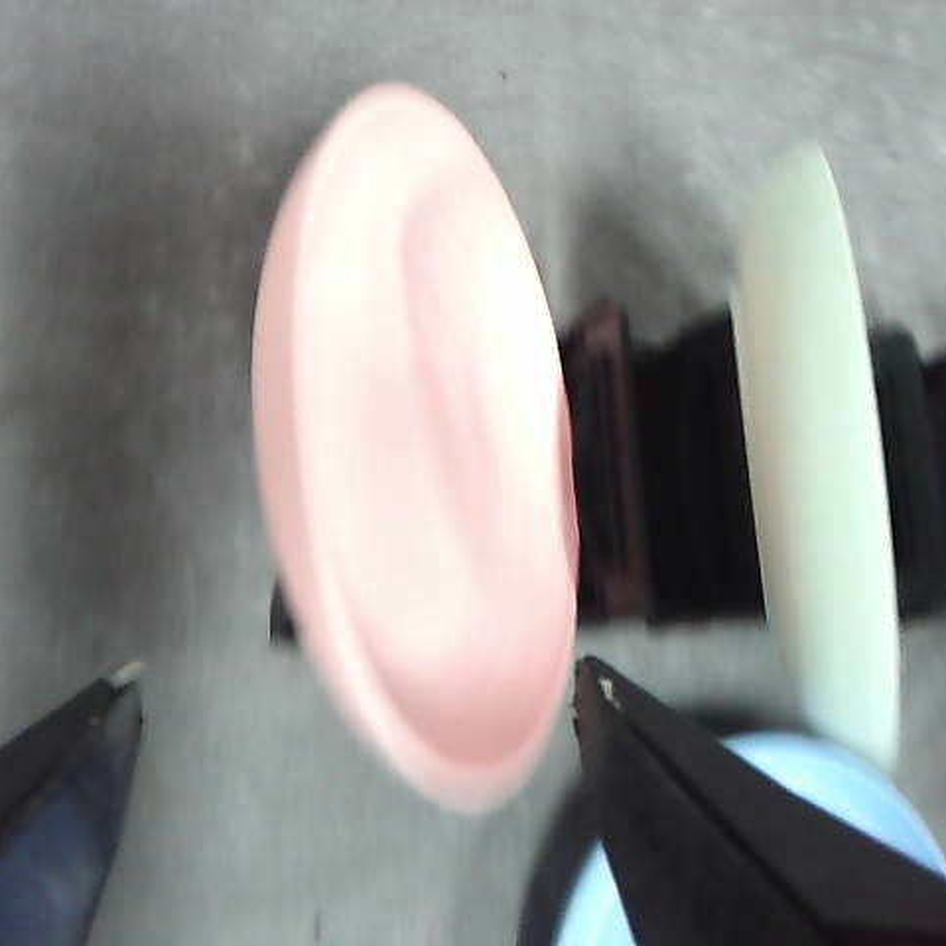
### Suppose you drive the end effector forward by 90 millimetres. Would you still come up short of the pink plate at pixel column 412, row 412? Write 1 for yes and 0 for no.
1

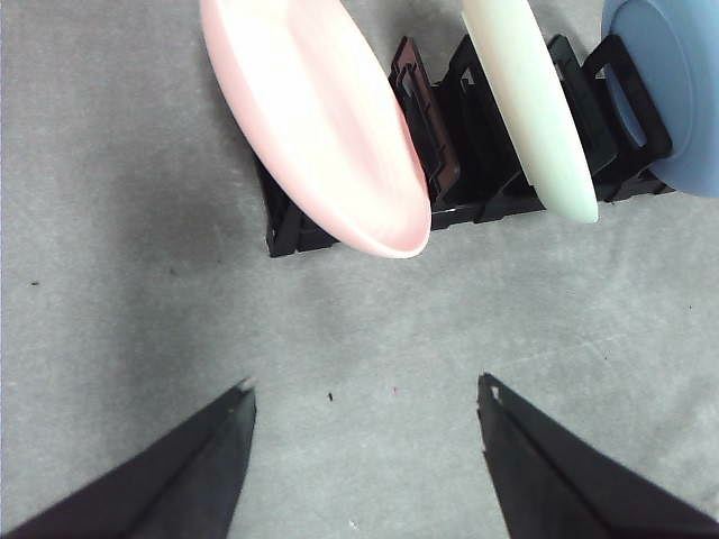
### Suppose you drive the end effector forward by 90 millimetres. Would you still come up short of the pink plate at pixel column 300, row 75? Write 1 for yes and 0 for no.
1

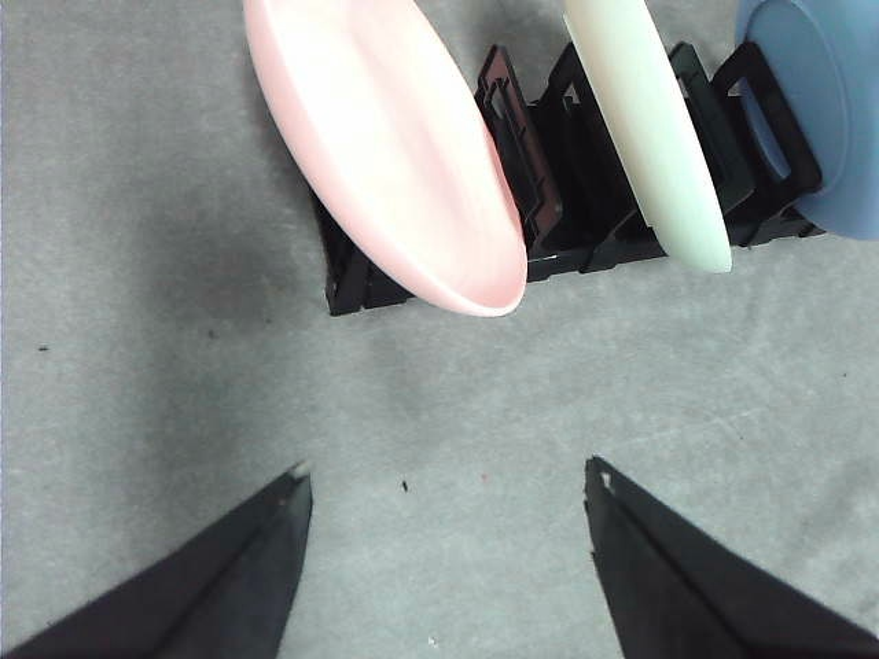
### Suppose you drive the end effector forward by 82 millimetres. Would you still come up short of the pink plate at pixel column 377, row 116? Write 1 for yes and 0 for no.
1

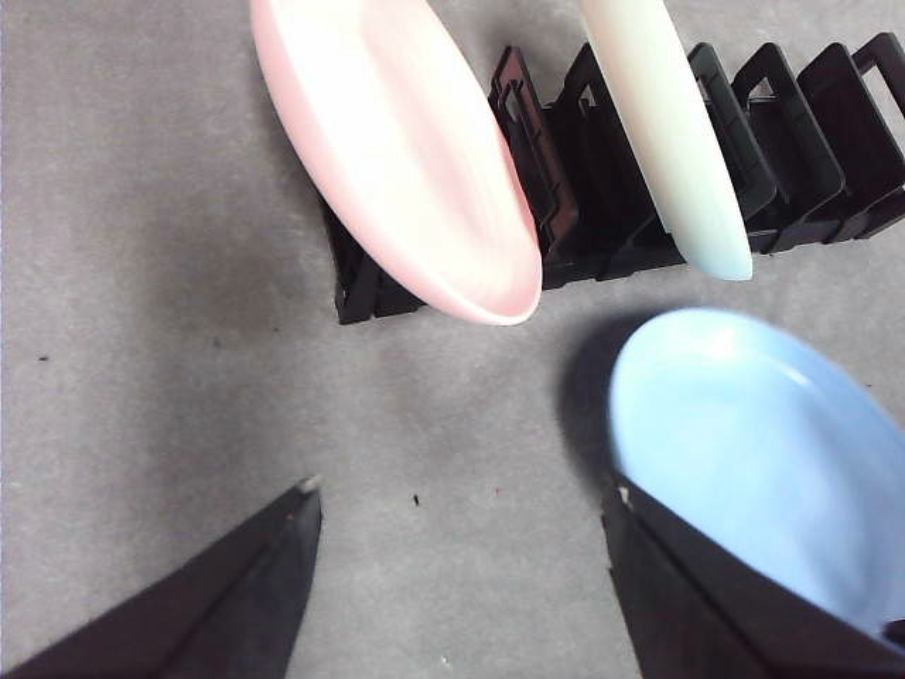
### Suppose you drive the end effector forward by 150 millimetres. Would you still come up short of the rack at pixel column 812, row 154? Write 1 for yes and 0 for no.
1

